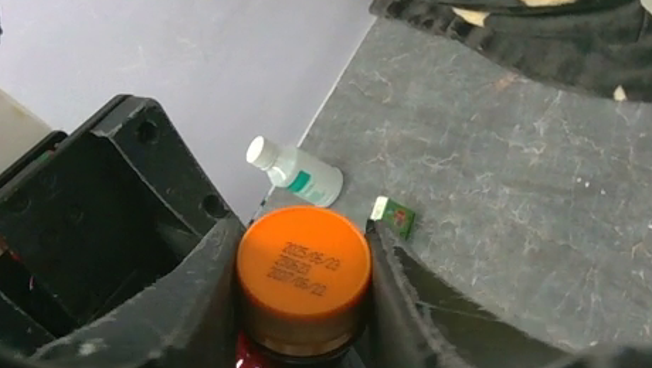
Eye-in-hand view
Is the spot at pixel x=335, y=116 or is the spot at pixel x=311, y=292 the farther one from the camera? Tell me briefly.
The spot at pixel x=335, y=116, it's more distant.

Of the spot at pixel x=41, y=29 and the spot at pixel x=469, y=108, which is a longer way from the camera? Tell me briefly.
the spot at pixel x=41, y=29

The spot at pixel x=274, y=33 — depth? A rough figure will do. Tell me briefly.
It's roughly 762 mm from the lens.

camera to the spot at pixel x=330, y=299 distance pls
A rough figure will do. Tell me briefly.
It's roughly 116 mm from the lens.

Tell me how far into the scene the spot at pixel x=201, y=14 sits, measured from the camera. A rough figure will do. Tell me briefly.
Looks like 722 mm.

How far is the spot at pixel x=330, y=299 from the spot at pixel x=274, y=33? A rough figure will do. Tell me briefly.
It comes to 683 mm.

